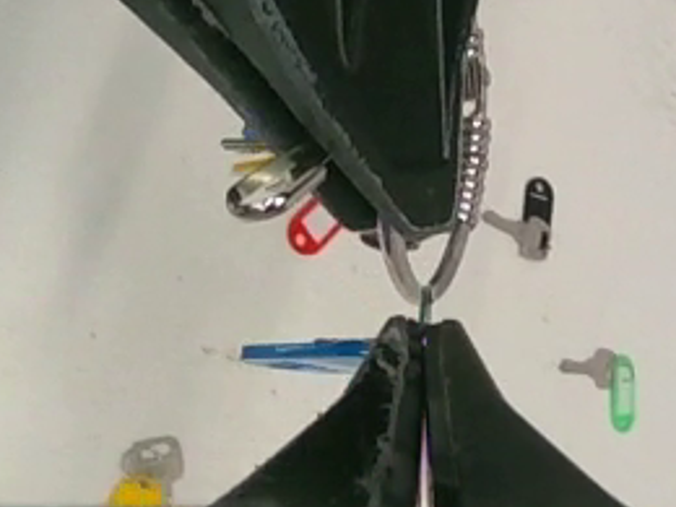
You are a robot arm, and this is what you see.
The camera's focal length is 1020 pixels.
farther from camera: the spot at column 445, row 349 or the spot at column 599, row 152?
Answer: the spot at column 599, row 152
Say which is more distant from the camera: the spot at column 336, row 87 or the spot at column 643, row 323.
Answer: the spot at column 643, row 323
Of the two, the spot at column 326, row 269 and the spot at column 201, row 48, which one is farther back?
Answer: the spot at column 326, row 269
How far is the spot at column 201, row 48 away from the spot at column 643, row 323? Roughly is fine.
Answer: 55 cm
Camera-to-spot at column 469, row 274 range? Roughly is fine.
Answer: 57 cm
